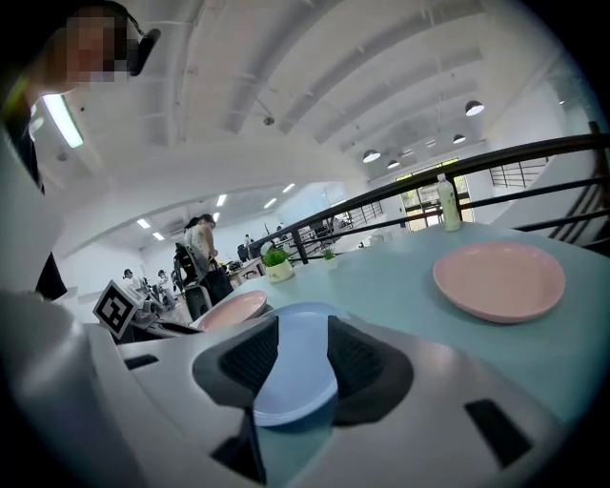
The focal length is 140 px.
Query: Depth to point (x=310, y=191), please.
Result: It's roughly 623.8 cm from the lens.
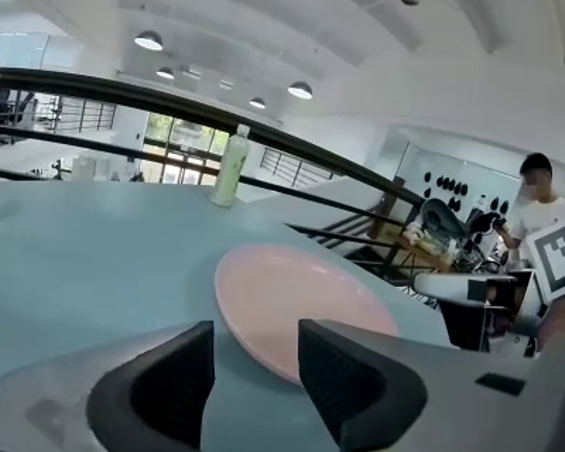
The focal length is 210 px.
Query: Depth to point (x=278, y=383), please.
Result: It's roughly 17.1 cm from the lens.
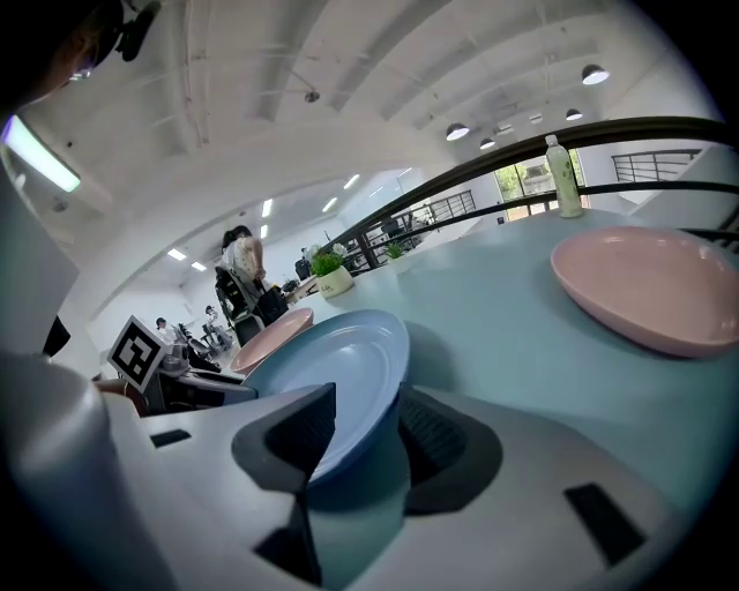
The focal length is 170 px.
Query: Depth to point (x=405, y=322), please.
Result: It's roughly 25.3 cm from the lens.
